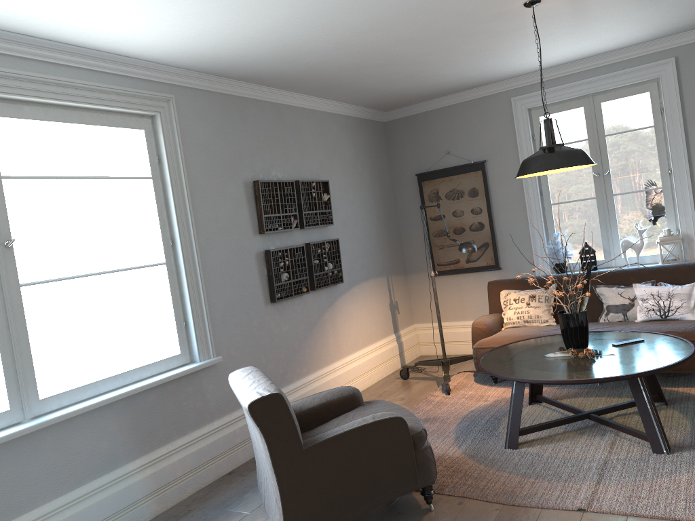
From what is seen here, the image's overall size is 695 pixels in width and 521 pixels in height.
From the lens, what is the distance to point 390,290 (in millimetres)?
6418

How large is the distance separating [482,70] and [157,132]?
117 inches

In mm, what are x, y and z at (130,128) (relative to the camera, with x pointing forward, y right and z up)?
(3784, -1363, 805)

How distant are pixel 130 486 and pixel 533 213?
14.3 ft

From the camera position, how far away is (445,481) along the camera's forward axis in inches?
133

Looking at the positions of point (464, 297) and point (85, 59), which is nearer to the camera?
point (85, 59)

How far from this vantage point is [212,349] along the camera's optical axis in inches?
160

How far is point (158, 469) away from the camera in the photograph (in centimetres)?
359

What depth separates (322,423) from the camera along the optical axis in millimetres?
3492

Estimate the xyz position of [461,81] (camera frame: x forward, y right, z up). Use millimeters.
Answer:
(5712, 1085, 1660)

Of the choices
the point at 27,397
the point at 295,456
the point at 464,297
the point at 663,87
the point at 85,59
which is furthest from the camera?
the point at 464,297

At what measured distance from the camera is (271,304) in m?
4.71

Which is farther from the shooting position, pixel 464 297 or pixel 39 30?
pixel 464 297

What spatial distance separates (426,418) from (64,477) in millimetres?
2426

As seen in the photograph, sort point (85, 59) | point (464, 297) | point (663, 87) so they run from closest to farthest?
point (85, 59)
point (663, 87)
point (464, 297)

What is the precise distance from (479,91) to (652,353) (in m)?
3.41

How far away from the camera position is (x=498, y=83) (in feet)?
19.6

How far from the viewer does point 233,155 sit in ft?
14.8

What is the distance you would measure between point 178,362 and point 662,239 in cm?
418

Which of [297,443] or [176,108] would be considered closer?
[297,443]

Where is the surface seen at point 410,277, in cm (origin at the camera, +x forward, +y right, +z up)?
(677, 71, -24)

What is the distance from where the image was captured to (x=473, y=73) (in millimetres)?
5456

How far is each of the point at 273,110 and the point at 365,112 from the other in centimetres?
155
